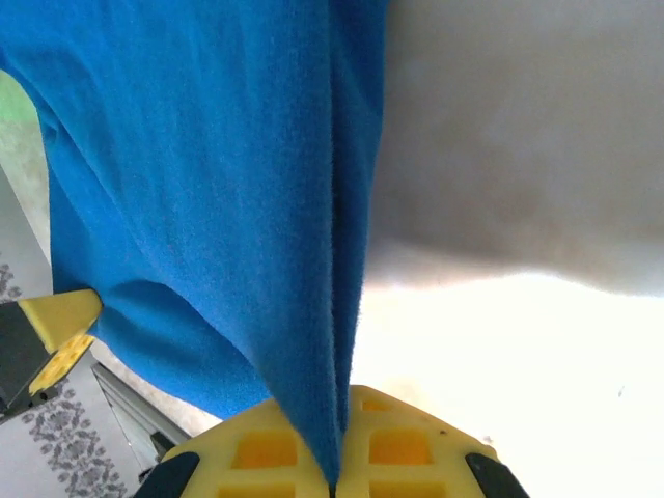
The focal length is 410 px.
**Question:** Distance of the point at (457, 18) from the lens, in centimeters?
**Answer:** 8.9

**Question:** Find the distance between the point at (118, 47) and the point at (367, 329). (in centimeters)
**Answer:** 15.1

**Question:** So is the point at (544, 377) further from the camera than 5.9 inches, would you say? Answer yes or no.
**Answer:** no

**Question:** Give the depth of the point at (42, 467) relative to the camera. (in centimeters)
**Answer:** 60.0

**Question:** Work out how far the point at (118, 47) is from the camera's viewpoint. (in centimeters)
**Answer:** 16.4

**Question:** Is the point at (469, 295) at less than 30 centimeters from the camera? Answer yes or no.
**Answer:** yes

